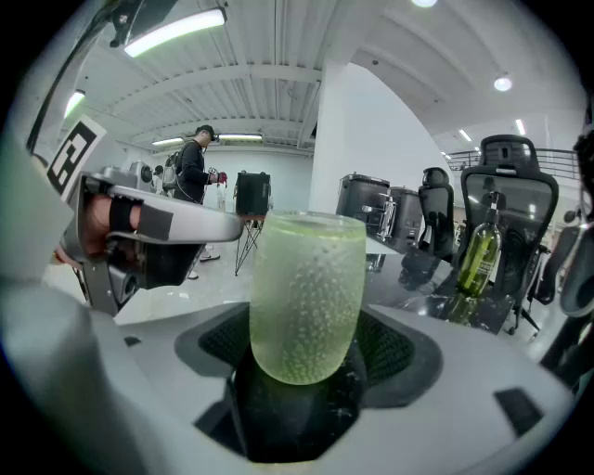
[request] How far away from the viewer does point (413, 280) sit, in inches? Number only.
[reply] 8.0
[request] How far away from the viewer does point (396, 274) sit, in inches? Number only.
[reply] 8.8
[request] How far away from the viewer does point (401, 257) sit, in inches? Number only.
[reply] 12.9
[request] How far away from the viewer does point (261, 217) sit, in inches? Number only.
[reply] 61.3
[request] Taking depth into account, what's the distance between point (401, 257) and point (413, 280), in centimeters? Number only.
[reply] 14.7
